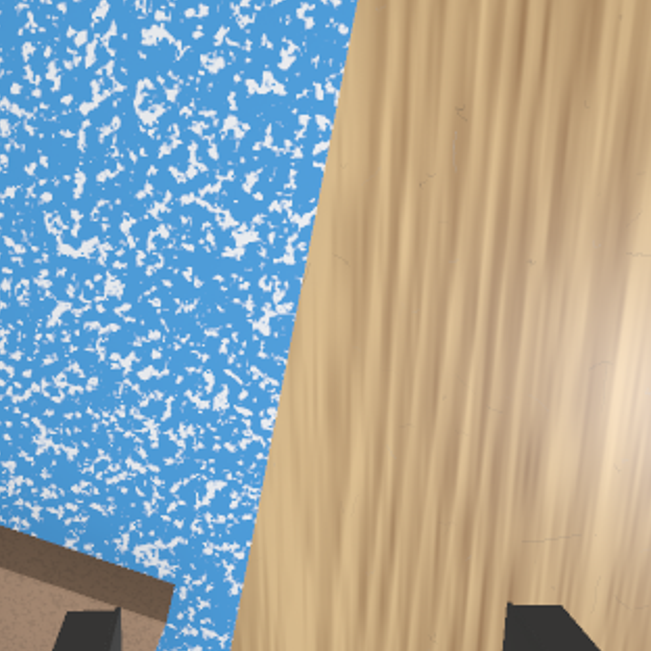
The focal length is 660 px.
Operator: Could you work out the distance between the point at (528, 576) and the point at (105, 426)?
(A) 16.4 centimeters (B) 11.1 centimeters
Robot: (A)
Operator: Depth reading at the point at (105, 426)?
(A) 15.8 centimeters (B) 22.3 centimeters (C) 31.4 centimeters (D) 11.2 centimeters
Robot: (B)
Operator: Note to self: check how much farther the point at (528, 576) is from the camera than the point at (462, 170).
(A) 4.1 centimeters (B) 5.8 centimeters (C) 11.9 centimeters (D) 8.3 centimeters
Robot: (A)
Operator: Where along the depth axis is the point at (556, 92), counting from the camera?
(A) 133.5 centimeters (B) 71.9 centimeters (C) 38.7 centimeters (D) 20.9 centimeters
Robot: (D)
Operator: Where along the depth axis is the point at (188, 460), counting from the camera?
(A) 39.0 centimeters (B) 22.8 centimeters (C) 66.6 centimeters (D) 13.4 centimeters
Robot: (B)
Operator: Checking: how far is the point at (568, 80) from my camera right now?
(A) 11.1 centimeters (B) 20.8 centimeters
Robot: (B)
